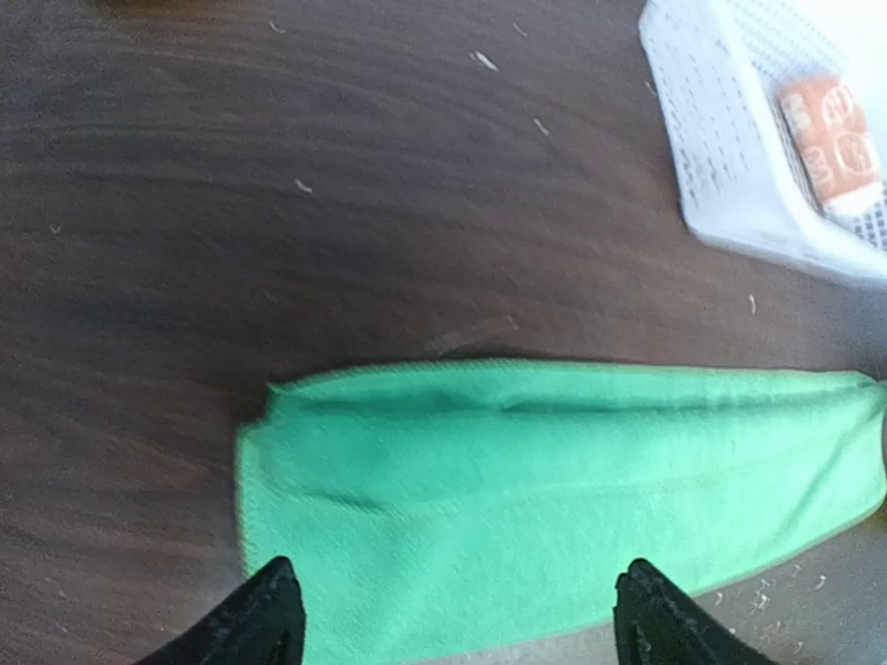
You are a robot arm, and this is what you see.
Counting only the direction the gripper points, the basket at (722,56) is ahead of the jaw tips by 18.2 cm.
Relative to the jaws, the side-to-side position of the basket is 14.5 cm right.
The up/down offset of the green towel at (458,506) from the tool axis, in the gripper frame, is 6.6 cm down.
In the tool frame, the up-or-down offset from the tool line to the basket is 15.3 cm up.
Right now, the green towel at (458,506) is 11.6 cm from the gripper tips.
